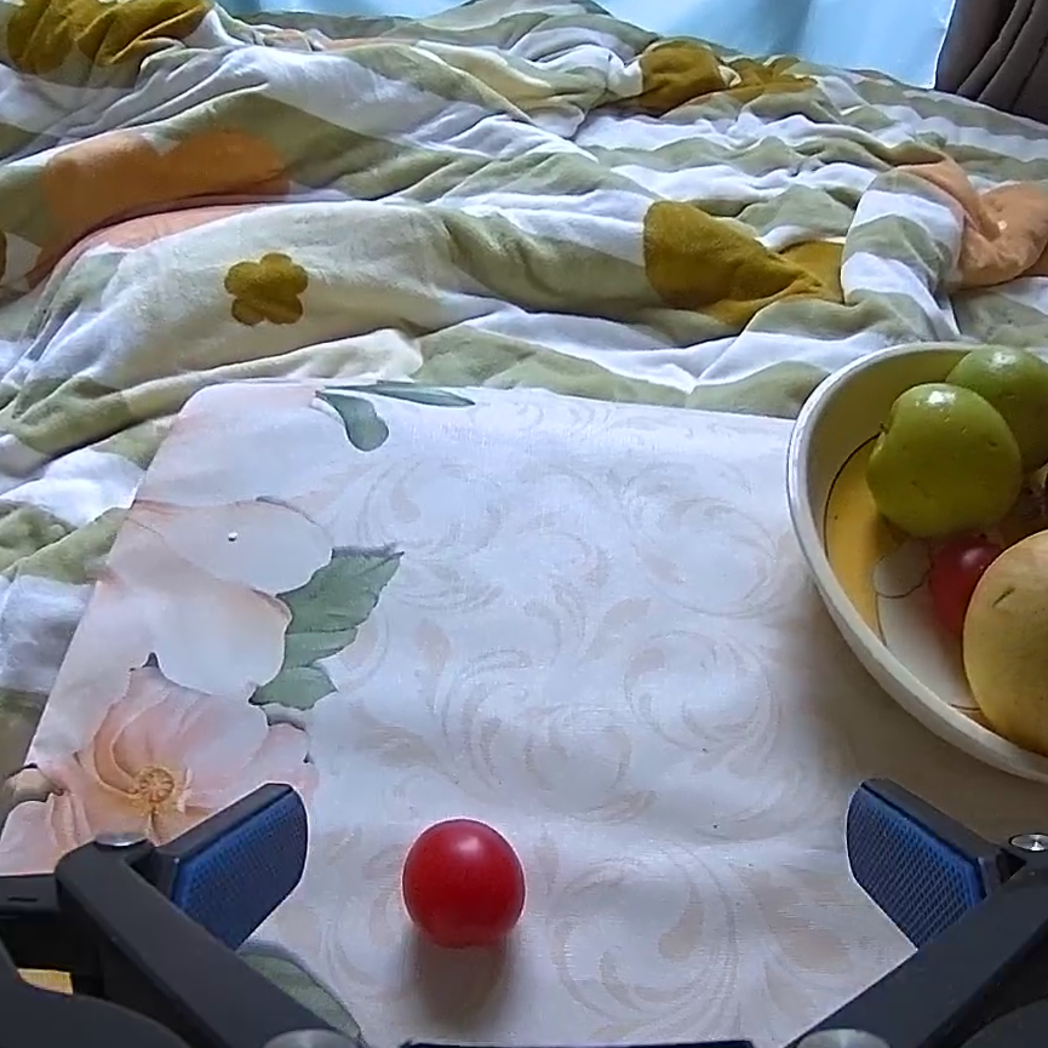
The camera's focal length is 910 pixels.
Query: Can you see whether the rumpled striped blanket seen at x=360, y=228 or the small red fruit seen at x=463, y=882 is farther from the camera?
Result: the rumpled striped blanket
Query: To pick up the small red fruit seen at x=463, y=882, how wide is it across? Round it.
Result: 3cm
